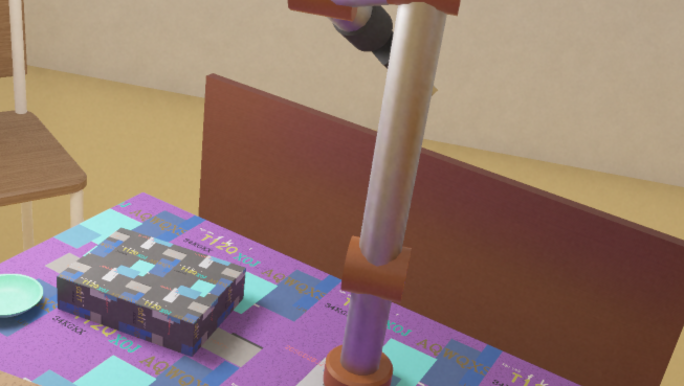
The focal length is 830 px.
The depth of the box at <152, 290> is 110.1 cm.
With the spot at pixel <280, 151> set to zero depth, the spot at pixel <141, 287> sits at -36.9 cm.
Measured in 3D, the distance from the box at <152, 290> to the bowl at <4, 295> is 21.0 cm.
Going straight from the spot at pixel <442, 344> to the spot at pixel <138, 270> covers 43.3 cm.
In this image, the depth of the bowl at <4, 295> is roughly 113.3 cm.
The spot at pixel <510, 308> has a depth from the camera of 134.3 cm.
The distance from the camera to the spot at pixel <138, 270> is 113.7 cm.
